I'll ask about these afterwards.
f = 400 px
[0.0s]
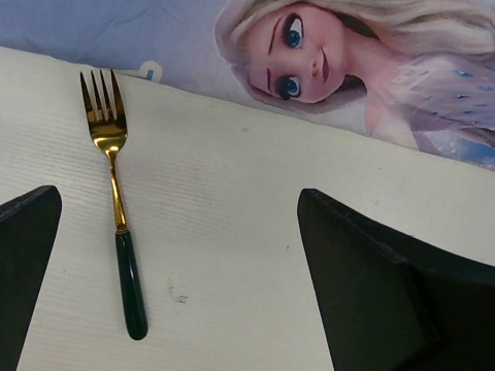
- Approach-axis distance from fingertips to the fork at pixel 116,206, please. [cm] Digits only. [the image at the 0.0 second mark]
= 5.9
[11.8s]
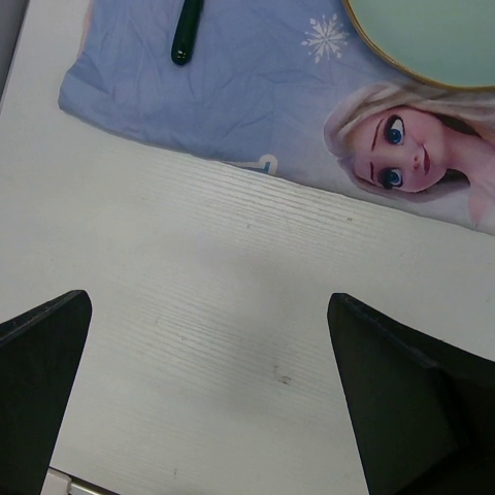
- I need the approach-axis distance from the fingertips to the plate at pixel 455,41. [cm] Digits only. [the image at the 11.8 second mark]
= 20.9
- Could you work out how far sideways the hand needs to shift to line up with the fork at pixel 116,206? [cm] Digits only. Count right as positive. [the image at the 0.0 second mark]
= -4.6
